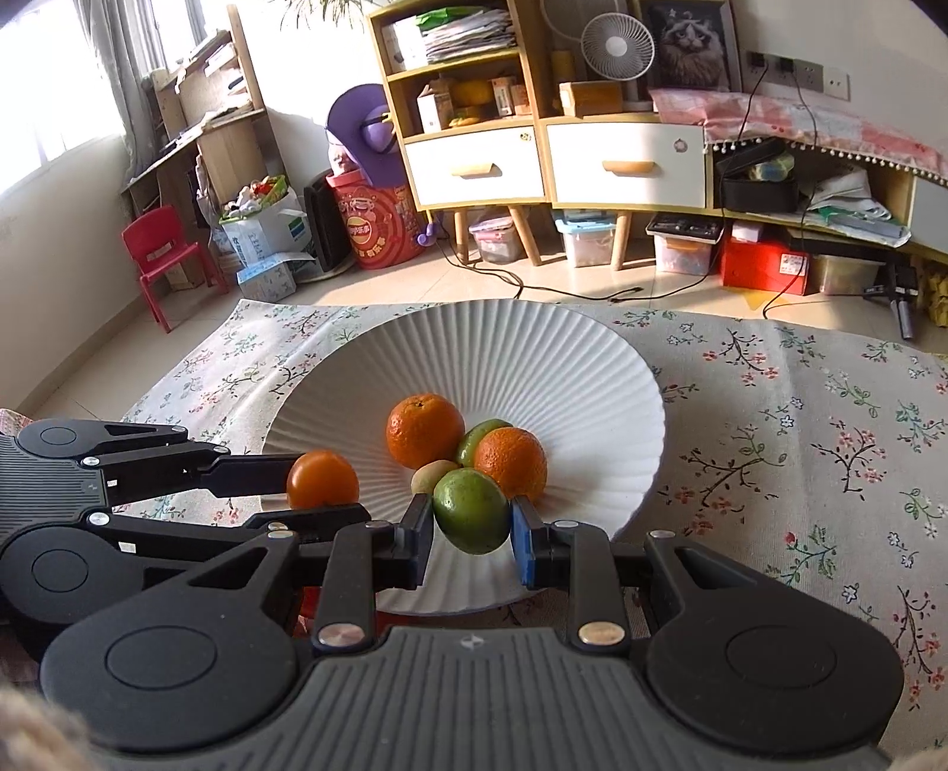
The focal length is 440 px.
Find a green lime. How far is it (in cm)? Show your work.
Position in the image: (472, 509)
Edge pixels: (441, 529), (502, 492)
Apparent size = √((502 − 441)² + (529 − 492)²) = 71 px
Real size ≈ 2.2 cm
Distance from the camera = focal length × real size / apparent size = 440 × 2.2 / 71 = 13.6 cm
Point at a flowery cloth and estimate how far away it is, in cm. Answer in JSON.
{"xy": [807, 443], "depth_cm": 18.8}
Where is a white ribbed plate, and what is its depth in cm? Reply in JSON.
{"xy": [541, 368], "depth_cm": 25.5}
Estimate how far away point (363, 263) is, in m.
1.353
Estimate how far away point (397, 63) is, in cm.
86.6
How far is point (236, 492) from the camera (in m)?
0.165
